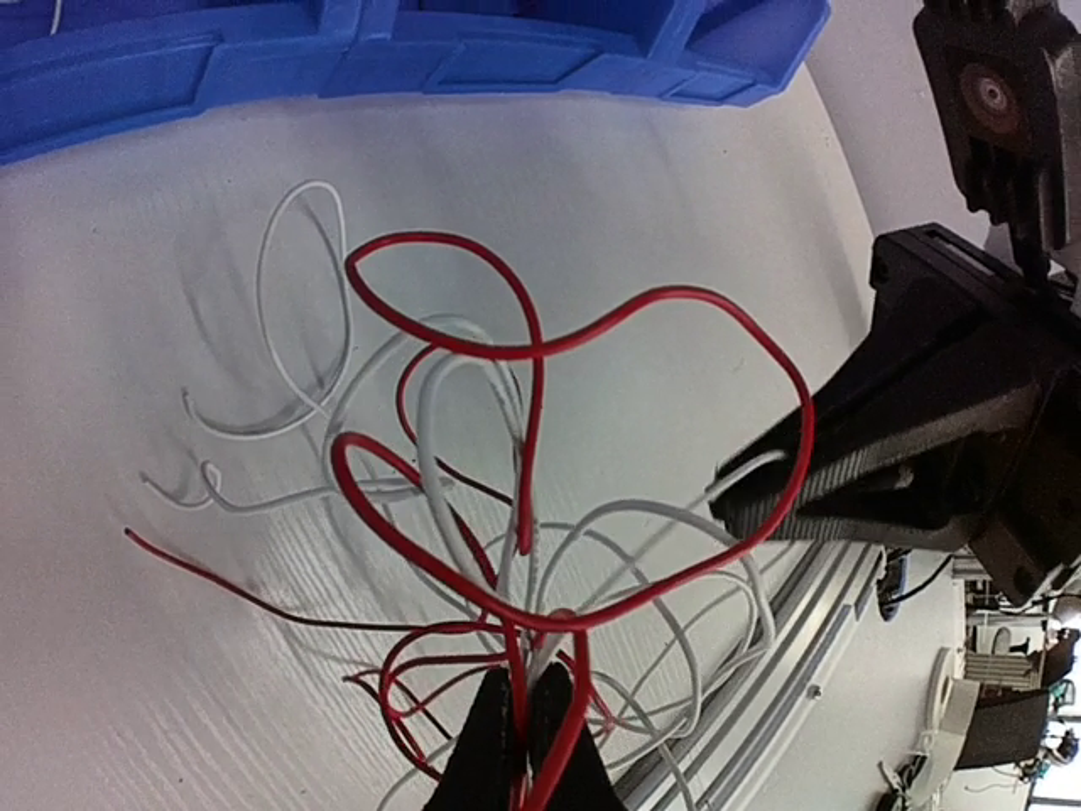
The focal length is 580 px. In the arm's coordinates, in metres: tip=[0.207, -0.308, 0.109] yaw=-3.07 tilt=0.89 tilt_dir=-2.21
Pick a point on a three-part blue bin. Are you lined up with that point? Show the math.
Three-part blue bin: pixel (125, 63)
Spot straight below the gripper: (327, 603)
Gap right in the picture ~ -0.088 m
Gap up in the picture ~ 0.135 m
Picture right, in the arm's axes = (cos(yaw), sin(yaw)) = (cos(-3.07), sin(-3.07)) = (-0.997, -0.072)
Picture up, in the arm's axes = (-sin(yaw), cos(yaw)) = (0.072, -0.997)
Move = gap right * picture right + gap up * picture up = -0.088 * (-0.997, -0.072) + 0.135 * (0.072, -0.997) = (0.097, -0.128) m
New position = tip + move = (0.207, -0.308) + (0.097, -0.128) = (0.304, -0.436) m
Distance to move = sqrt(0.097**2 + (-0.128)**2) = 0.161 m
Lined up (within 0.02 m)? 0.161 >= 0.02, so no
